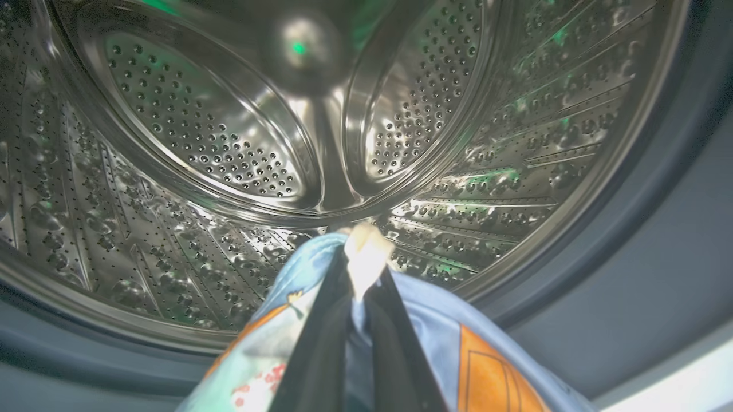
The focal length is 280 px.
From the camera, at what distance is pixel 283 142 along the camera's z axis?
1.326 ft

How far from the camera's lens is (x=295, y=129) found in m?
0.395

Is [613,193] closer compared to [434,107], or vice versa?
[613,193]

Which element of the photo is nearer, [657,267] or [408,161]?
[657,267]

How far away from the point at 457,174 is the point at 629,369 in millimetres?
306

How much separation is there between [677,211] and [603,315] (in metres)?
0.063

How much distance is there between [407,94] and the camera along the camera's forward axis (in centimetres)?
39.1

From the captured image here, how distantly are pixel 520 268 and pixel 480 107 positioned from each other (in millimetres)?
268

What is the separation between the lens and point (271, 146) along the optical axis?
1.322 feet

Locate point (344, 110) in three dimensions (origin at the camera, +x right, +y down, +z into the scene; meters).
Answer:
(-0.027, -0.122, 0.387)

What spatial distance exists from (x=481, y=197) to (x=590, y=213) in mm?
189

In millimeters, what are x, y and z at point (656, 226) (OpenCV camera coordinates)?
(150, 14, 137)

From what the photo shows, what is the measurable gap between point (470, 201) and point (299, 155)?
0.251 meters

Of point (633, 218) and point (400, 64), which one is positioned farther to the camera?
point (400, 64)

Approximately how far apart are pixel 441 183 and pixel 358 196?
0.432ft

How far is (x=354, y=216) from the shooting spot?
0.460m

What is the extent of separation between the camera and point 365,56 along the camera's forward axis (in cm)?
34.3

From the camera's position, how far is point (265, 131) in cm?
38.9

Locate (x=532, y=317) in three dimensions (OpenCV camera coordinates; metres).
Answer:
(0.106, 0.075, 0.175)

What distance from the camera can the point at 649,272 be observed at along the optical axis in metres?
0.132

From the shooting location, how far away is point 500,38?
1.113 feet
